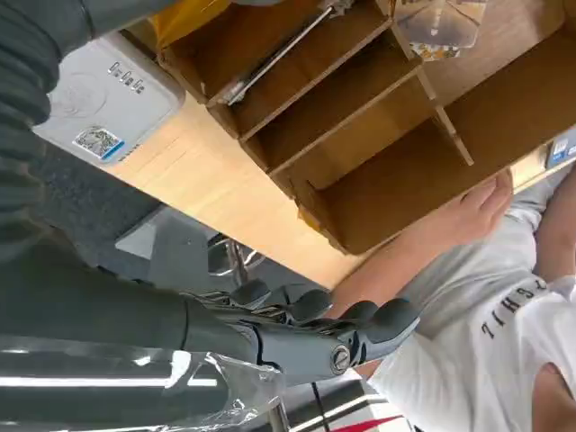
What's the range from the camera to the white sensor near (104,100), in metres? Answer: 0.241
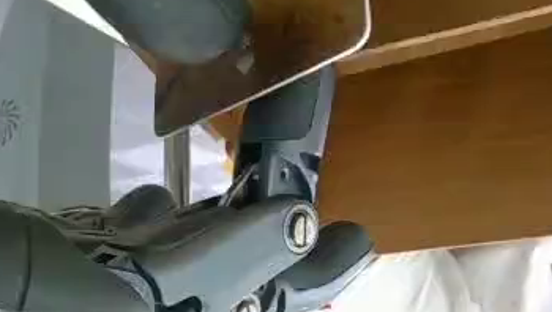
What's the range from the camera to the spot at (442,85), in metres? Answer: 0.221
